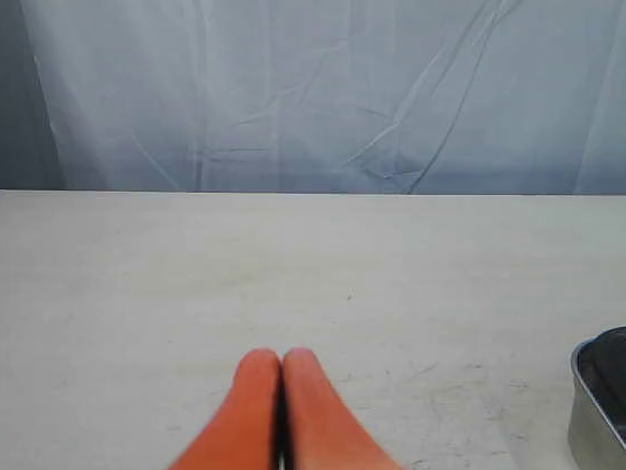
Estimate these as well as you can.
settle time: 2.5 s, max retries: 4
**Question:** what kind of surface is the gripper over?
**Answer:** It's over a pale, light-coloured tabletop with some scuff marks.

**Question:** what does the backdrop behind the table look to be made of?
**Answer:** It looks like thin, creased plastic sheeting or fabric.

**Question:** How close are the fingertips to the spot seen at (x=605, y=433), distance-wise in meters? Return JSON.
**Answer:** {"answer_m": 0.255}

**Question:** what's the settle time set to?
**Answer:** 2.5 s

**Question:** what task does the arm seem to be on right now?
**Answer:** unclear, gripper isn't holding anything

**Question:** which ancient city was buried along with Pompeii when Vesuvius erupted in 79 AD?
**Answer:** Herculaneum was buried in the same eruption.

